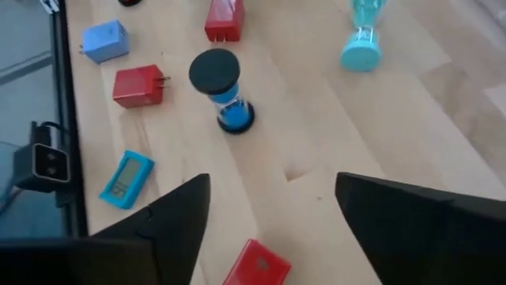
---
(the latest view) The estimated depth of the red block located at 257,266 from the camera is 23 centimeters.
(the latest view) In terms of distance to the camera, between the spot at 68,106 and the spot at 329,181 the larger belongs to the spot at 68,106.
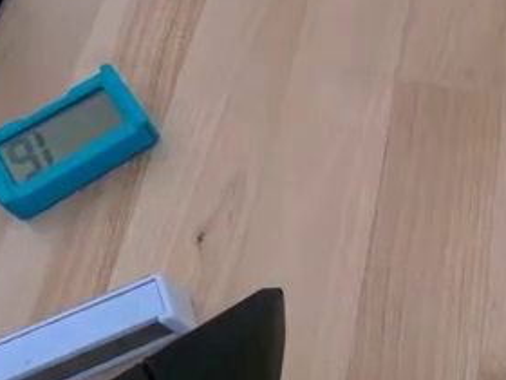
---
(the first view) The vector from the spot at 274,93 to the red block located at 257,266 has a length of 20 centimeters.
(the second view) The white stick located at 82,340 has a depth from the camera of 19 centimeters.
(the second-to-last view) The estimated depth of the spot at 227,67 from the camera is 22 centimeters.
